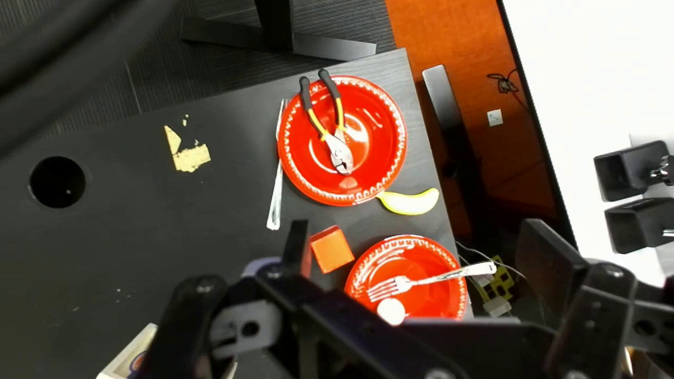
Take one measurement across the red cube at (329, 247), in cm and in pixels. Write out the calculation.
Actual size ≈ 5.7 cm
Opposite edges: (321, 231), (339, 267)
Size in pixels = sqrt((339 - 321)^2 + (267 - 231)^2) = 40 px
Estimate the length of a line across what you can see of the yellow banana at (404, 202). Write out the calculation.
Actual size ≈ 8.4 cm
Opposite edges: (382, 204), (437, 200)
Size in pixels = sqrt((437 - 382)^2 + (204 - 200)^2) = 55 px
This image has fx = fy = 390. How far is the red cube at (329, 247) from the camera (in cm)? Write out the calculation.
Depth = focal length * actual size / size in pixels = 390 * 5.7 / 40 = 55.6 cm
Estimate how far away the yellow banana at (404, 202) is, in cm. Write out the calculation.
Depth = focal length * actual size / size in pixels = 390 * 8.4 / 55 = 59.6 cm
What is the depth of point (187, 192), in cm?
55.9
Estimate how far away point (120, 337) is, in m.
0.56
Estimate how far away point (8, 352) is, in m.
0.55
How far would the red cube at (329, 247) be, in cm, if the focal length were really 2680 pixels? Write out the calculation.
Depth = focal length * actual size / size in pixels = 2680 * 5.7 / 40 = 381.9 cm
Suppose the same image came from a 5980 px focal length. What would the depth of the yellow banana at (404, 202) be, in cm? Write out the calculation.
Depth = focal length * actual size / size in pixels = 5980 * 8.4 / 55 = 913.3 cm
